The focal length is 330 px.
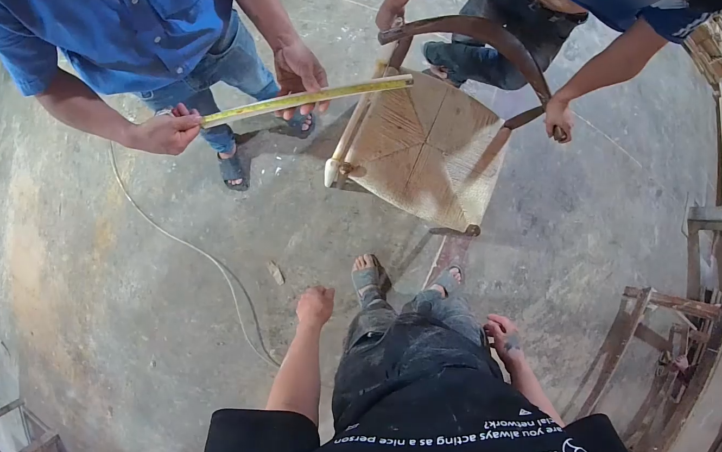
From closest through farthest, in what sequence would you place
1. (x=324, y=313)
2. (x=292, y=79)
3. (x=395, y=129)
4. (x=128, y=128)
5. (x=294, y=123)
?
1. (x=128, y=128)
2. (x=292, y=79)
3. (x=324, y=313)
4. (x=395, y=129)
5. (x=294, y=123)

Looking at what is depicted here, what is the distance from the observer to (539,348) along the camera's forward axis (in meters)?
1.550

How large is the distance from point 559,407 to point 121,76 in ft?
8.143

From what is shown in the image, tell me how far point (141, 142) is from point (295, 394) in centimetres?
46.0

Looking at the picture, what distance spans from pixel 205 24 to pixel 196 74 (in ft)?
0.522

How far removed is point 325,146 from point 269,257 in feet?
1.811

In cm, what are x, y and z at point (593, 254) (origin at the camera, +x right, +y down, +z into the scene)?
(135.7, 17.1, 158.1)

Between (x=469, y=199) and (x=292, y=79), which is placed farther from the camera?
(x=469, y=199)

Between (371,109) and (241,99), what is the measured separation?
0.712 meters

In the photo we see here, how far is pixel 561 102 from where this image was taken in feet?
2.150

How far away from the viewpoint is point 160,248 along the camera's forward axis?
141.9 centimetres

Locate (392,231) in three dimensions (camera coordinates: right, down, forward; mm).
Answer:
(140, 26, 1483)

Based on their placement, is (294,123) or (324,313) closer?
(324,313)

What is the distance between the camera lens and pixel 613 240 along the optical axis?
5.250 feet

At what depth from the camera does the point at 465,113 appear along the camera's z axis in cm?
100.3

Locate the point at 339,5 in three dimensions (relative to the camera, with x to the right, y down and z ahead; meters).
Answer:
(-0.085, -1.103, 1.403)

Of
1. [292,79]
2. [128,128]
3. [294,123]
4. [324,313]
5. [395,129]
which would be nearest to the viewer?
[128,128]

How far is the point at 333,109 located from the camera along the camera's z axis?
4.517 feet

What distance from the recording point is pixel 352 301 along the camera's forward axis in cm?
145.9

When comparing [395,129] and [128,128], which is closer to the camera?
[128,128]

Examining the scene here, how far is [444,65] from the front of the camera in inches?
49.63

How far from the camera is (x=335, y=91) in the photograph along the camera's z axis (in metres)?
0.526

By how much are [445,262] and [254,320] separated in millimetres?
921
